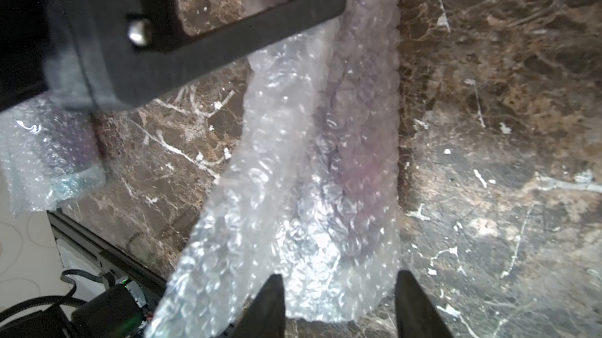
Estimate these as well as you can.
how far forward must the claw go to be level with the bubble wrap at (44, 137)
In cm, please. 20.1cm
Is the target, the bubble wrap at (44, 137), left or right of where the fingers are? left
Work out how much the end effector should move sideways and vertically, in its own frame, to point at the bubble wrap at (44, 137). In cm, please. 32.8cm to the left, 5.1cm down
